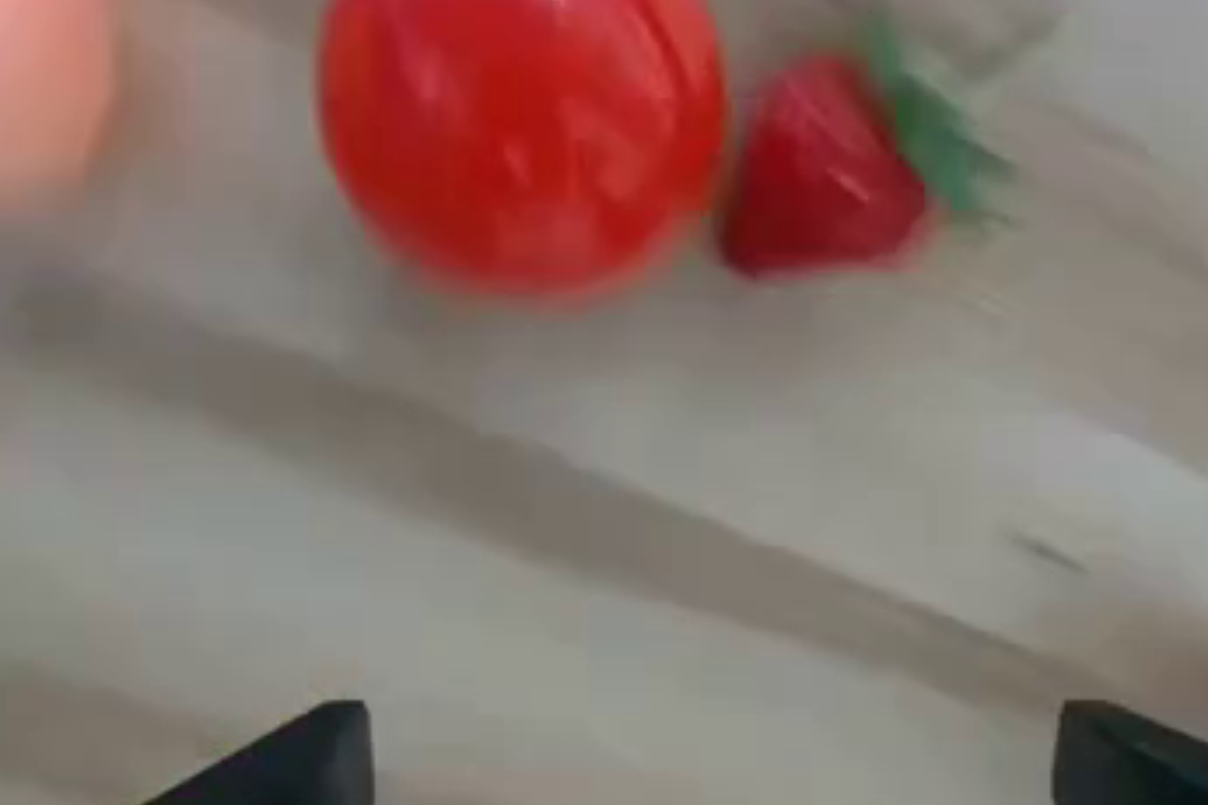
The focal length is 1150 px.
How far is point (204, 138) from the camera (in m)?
0.175
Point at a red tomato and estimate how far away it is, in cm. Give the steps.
Pixel: (523, 106)
Edge pixels: (320, 112), (723, 112)
Size in the image = 723 - 320 = 403 px
Physical size ≈ 5.2 cm
Depth = focal length * physical size / size in the image = 1150 * 5.2 / 403 = 14.8 cm
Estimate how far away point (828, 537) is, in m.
0.211
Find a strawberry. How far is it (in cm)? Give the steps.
Pixel: (866, 162)
Edge pixels: (789, 66), (891, 262)
Size in the image = sqrt((891 - 789)^2 + (262 - 66)^2) = 221 px
Physical size ≈ 3.1 cm
Depth = focal length * physical size / size in the image = 1150 * 3.1 / 221 = 16.1 cm
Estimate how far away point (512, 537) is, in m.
0.205
